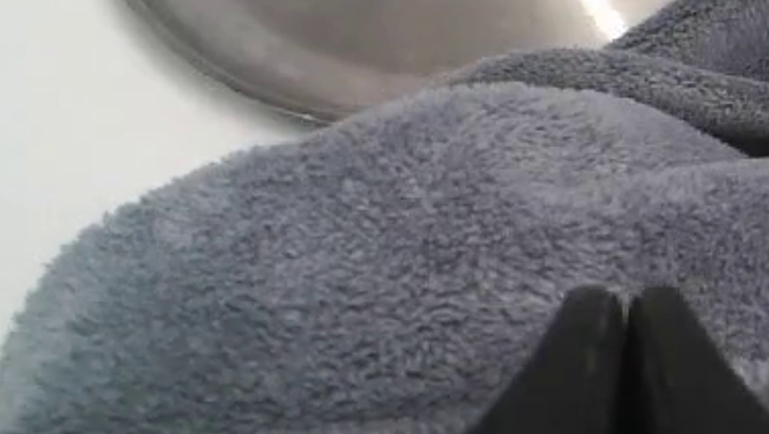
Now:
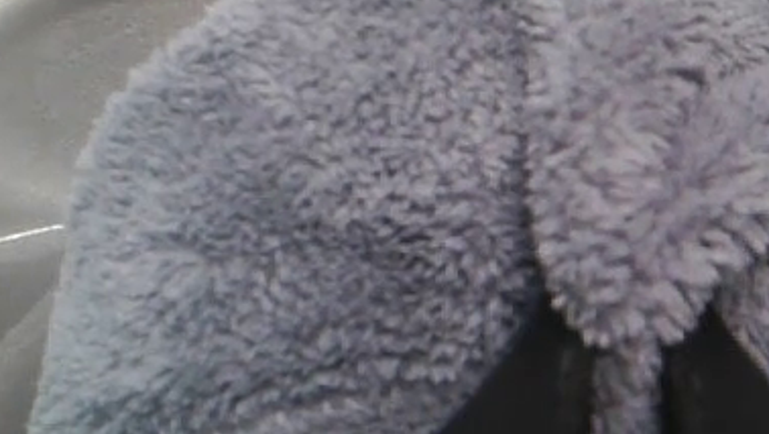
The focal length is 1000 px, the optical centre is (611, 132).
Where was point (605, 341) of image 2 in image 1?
moved
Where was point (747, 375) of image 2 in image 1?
on the gripper
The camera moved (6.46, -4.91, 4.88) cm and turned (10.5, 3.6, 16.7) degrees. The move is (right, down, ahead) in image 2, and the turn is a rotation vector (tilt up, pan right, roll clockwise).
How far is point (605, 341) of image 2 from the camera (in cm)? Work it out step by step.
Same point in image 1: it moved, so can't triangulate
Depth by eye ≈ 9.8 cm
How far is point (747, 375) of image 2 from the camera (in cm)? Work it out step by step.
Same point in image 1: it moves with the camera, so can't triangulate
Depth by eye ≈ 9.3 cm
